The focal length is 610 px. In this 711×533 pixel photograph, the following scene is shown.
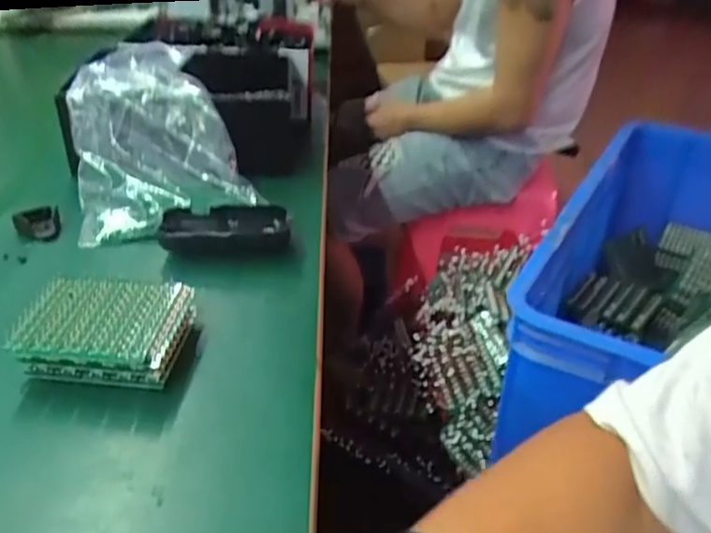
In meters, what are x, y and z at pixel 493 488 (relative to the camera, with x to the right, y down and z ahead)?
(0.070, 0.112, 0.308)

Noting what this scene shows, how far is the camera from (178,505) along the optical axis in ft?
1.083

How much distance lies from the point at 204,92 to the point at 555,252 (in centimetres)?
39.5

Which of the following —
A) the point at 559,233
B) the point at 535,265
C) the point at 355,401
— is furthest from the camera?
the point at 355,401

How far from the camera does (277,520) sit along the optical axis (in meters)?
0.367

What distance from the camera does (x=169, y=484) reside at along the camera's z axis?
33.8 centimetres

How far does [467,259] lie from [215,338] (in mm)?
578

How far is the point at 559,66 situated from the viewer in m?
1.140

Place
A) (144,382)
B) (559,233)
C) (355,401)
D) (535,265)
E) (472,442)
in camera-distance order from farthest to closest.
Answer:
(355,401)
(472,442)
(559,233)
(535,265)
(144,382)

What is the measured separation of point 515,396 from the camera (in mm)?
585

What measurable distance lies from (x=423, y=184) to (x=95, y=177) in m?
0.729

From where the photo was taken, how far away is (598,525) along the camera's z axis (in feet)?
0.983

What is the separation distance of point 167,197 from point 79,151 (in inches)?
4.31

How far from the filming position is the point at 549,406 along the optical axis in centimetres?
55.9

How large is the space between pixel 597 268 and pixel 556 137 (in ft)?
1.601

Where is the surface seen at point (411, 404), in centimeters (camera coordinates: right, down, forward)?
(7.6, 18.8, 82.9)

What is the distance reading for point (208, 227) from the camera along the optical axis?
0.562m

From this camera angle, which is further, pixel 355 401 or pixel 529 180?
pixel 529 180

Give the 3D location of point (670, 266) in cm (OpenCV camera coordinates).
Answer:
(46.7, -0.1, 90.4)

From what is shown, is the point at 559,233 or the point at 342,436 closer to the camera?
the point at 559,233

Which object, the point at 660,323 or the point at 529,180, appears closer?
the point at 660,323

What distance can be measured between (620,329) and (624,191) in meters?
0.212

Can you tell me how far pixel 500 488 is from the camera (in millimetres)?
306
